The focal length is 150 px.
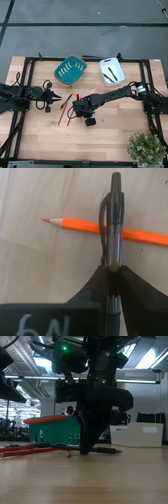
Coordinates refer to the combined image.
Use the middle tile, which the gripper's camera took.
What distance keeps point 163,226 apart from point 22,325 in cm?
8.0

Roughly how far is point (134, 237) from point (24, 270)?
71mm

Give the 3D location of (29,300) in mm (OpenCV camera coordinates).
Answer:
(-36, 32, 104)

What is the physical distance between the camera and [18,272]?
0.101m

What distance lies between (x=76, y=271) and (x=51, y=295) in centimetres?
2.4

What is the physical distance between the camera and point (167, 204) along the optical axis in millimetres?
79

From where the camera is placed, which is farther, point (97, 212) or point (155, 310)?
point (97, 212)

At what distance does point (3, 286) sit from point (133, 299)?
84 mm

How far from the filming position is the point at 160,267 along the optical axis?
86 millimetres

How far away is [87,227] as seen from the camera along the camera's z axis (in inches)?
3.45

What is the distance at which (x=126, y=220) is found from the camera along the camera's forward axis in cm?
8.4

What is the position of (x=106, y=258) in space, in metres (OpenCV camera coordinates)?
(0.014, 0.004, 0.090)

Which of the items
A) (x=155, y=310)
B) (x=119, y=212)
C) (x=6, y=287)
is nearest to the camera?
(x=155, y=310)

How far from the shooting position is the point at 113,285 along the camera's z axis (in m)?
0.090

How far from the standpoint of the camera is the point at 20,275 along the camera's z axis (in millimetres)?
102

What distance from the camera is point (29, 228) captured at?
0.310ft

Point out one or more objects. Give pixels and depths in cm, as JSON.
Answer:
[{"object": "orange pencil", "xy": [167, 240], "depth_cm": 8.1}, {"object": "black pen", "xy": [114, 223], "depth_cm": 8.3}]

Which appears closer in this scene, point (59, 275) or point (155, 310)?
point (155, 310)
